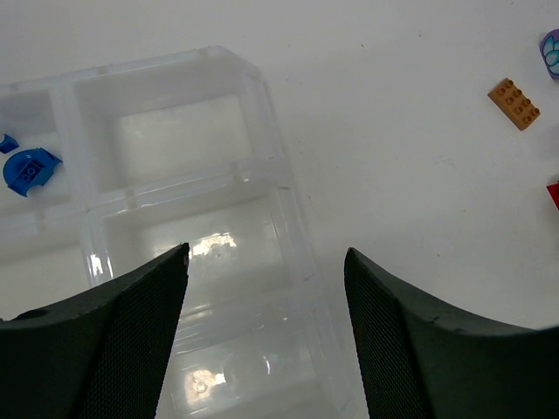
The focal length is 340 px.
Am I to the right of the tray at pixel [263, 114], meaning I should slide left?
Yes.
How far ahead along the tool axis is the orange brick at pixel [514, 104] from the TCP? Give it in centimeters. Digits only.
29.9
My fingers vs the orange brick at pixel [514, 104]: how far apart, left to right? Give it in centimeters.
right 30.1
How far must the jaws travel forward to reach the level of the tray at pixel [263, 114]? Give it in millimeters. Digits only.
219
